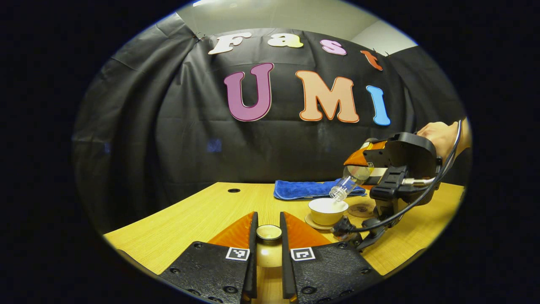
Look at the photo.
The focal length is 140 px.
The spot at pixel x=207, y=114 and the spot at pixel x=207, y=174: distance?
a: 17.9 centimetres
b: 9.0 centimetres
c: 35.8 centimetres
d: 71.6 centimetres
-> c: 35.8 centimetres
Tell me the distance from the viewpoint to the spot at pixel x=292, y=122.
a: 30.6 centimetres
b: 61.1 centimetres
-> b: 61.1 centimetres
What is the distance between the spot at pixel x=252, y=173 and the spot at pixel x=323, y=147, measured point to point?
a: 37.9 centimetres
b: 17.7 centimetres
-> a: 37.9 centimetres
